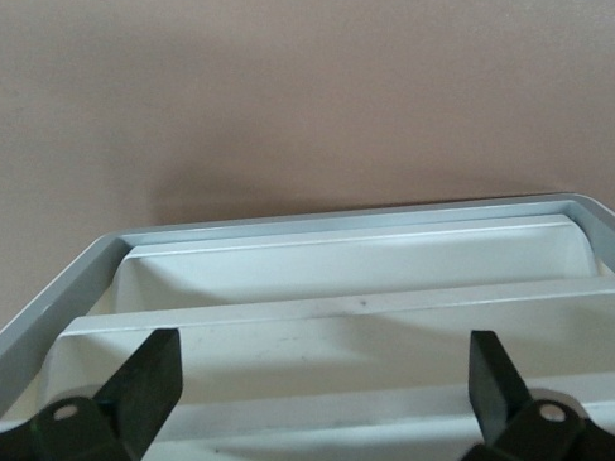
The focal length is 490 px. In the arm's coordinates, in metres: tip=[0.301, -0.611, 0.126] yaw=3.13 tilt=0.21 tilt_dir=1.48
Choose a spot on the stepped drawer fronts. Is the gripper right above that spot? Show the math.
Stepped drawer fronts: at (352, 313)
Spot straight below the gripper: (325, 358)
Gap right in the image ≈ 0.008 m
Gap up in the image ≈ -0.009 m (measured parallel to the ground, though from here the point appears above the landing spot)
Image right, in the arm's axes = (cos(yaw), sin(yaw)) = (cos(3.13), sin(3.13)) = (-1.000, 0.012)
Image up, in the arm's axes = (-sin(yaw), cos(yaw)) = (-0.012, -1.000)
Move = gap right · image right + gap up · image up = 0.008 · (-1.000, 0.012) + (-0.009) · (-0.012, -1.000) = (-0.008, 0.009) m
Goal = tip + move = (0.301, -0.611) + (-0.008, 0.009) = (0.293, -0.602) m
Distance to move = √((-0.008)² + 0.009²) = 0.012 m
Lined up (within 0.02 m)? 0.012 < 0.02, so yes
